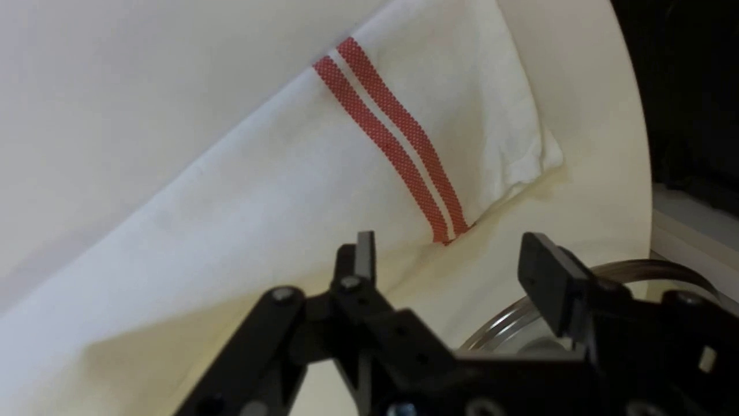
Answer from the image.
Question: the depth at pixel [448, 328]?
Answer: 32.3 cm

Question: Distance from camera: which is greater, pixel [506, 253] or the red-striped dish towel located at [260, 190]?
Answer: pixel [506, 253]

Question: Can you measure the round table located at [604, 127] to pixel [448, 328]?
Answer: 17.8 cm

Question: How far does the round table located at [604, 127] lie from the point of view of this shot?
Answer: 27.7 cm

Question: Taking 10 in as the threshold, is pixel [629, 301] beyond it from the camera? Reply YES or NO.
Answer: NO

